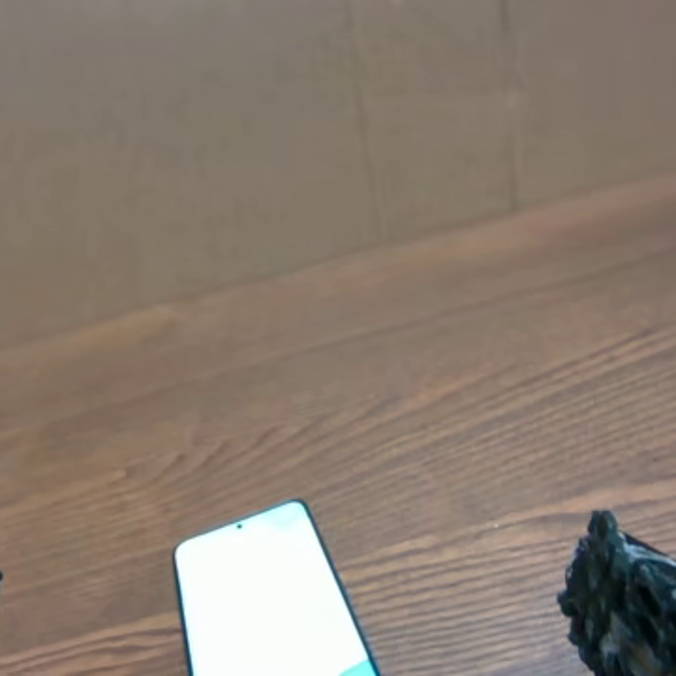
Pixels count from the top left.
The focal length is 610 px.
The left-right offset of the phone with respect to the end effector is 11 mm left.
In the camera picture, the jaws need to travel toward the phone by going down.
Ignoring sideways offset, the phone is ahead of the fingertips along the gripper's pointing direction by 124 mm.
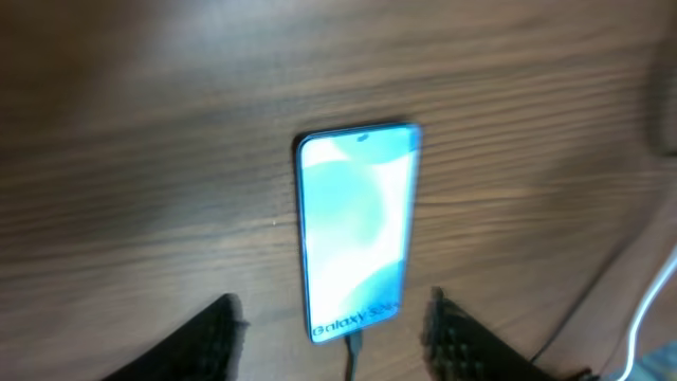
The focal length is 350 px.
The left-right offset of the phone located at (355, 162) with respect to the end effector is 10 mm right.
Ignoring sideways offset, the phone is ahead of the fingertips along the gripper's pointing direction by 116 mm.
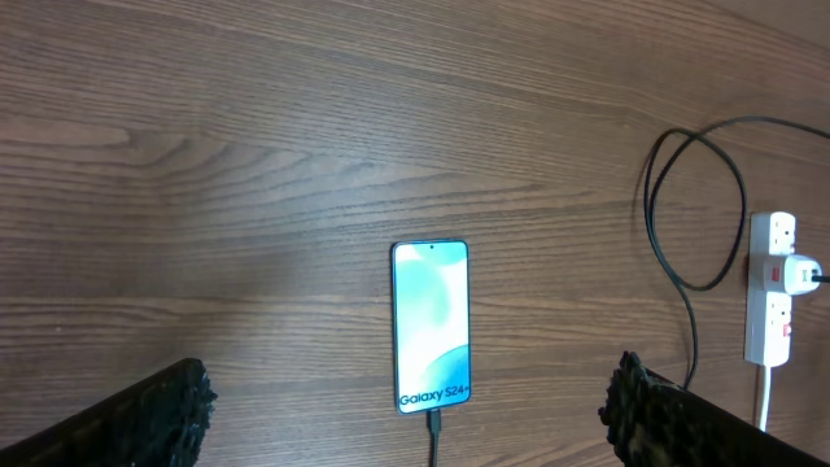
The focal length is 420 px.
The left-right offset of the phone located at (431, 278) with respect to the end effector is 15 mm right.
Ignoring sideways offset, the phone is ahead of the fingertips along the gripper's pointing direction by 263 mm.
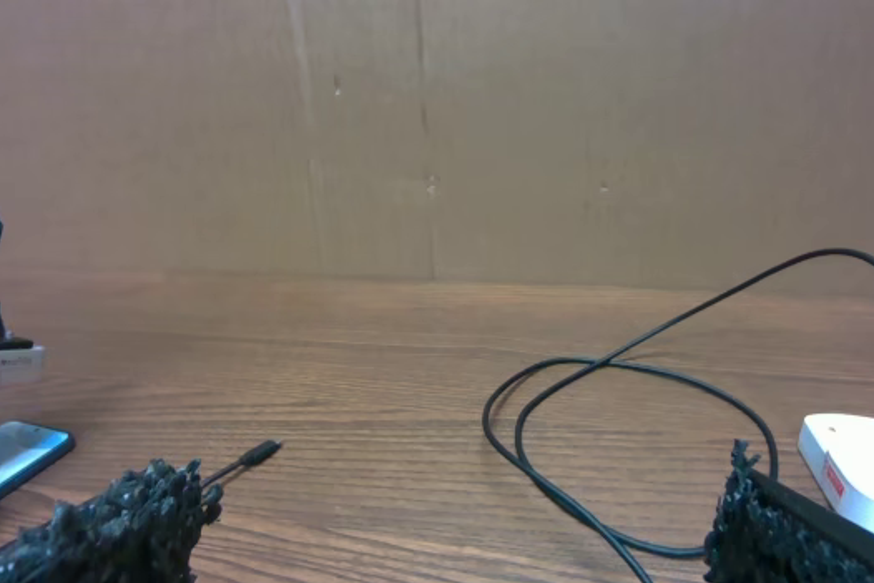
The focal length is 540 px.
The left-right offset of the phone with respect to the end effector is 322 mm left.
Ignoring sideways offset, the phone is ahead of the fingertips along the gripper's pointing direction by 236 mm.
